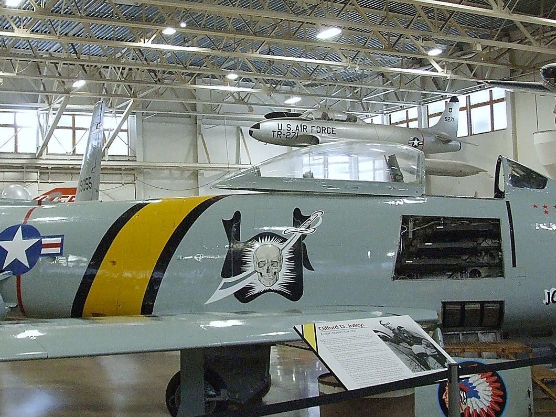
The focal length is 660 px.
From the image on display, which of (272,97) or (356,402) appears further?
(272,97)

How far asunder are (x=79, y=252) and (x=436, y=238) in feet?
10.9

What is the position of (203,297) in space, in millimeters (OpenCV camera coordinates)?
(-663, 787, 5850)

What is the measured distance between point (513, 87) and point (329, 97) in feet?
40.7

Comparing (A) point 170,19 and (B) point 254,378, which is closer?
(B) point 254,378

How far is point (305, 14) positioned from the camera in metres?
18.5

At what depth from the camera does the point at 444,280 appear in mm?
6003

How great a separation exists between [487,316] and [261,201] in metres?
2.26

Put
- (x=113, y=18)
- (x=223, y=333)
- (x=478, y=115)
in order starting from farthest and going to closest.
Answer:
(x=478, y=115) → (x=113, y=18) → (x=223, y=333)

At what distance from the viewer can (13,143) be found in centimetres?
2764

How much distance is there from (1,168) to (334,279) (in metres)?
24.3

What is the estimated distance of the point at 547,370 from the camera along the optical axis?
22.4ft

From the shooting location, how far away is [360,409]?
384 centimetres

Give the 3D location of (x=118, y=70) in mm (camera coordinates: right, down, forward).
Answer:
(-5983, -5182, 24455)

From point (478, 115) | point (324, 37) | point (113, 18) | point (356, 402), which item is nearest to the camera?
point (356, 402)

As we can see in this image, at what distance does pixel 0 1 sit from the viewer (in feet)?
58.9

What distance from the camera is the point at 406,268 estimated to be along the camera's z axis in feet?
19.7

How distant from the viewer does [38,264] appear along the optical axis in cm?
621

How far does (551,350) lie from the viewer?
6449 mm

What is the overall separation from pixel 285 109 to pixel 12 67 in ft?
35.9

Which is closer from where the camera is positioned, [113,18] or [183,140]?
[113,18]

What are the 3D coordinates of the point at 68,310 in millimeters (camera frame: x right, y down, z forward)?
(-1990, 971, 6142)

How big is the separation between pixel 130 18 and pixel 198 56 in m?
5.82
